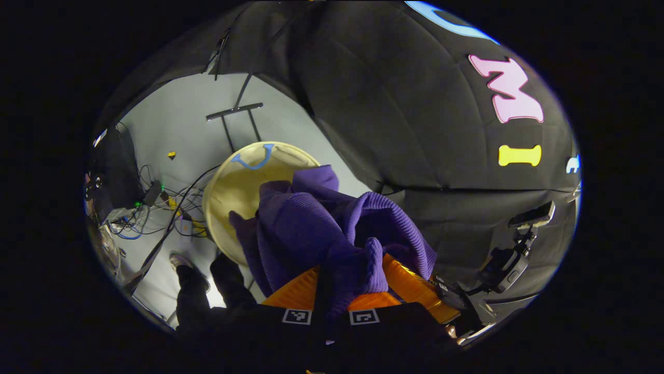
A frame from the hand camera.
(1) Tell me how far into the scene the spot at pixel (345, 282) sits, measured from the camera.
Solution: 8.9 cm
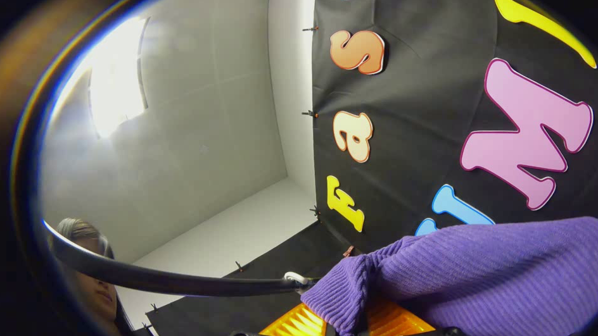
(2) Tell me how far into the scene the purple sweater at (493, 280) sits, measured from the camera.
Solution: 4.9 cm
